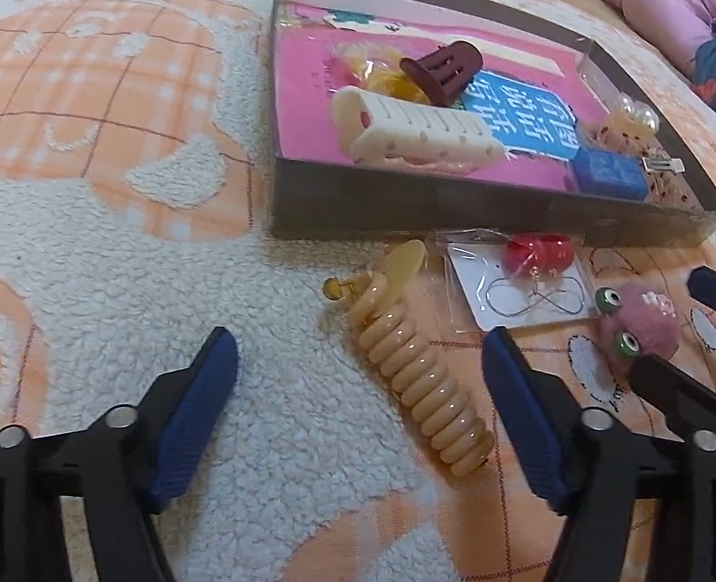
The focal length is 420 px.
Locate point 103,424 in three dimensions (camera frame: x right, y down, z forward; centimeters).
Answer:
(-5.1, 2.9, 7.1)

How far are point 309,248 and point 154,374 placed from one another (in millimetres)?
71

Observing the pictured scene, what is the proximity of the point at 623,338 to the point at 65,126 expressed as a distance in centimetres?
26.0

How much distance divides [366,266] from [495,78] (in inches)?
7.77

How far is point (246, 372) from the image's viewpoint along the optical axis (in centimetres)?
11.9

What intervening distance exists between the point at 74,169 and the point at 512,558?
0.216 m

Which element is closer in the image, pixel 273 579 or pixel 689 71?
pixel 273 579

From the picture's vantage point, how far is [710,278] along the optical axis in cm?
15.3

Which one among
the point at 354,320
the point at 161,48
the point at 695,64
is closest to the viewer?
the point at 354,320

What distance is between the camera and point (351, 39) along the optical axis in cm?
23.9

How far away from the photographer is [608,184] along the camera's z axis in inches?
7.31

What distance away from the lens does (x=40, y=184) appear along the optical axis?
0.131 metres

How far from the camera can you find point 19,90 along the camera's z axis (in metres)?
0.152

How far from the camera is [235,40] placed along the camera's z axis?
0.213 m

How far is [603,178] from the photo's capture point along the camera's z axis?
0.611 feet

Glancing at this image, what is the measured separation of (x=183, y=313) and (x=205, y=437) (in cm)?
4.7

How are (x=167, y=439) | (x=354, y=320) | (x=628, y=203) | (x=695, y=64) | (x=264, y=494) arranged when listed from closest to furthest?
(x=167, y=439)
(x=264, y=494)
(x=354, y=320)
(x=628, y=203)
(x=695, y=64)

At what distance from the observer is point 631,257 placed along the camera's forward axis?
200 millimetres

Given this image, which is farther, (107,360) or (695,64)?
(695,64)

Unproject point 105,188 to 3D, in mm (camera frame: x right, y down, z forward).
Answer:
(-100, -37, 139)

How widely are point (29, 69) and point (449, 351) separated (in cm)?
26.5

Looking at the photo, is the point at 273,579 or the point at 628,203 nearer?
the point at 273,579

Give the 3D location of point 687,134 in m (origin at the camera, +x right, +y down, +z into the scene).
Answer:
(0.378, -0.160, 0.338)
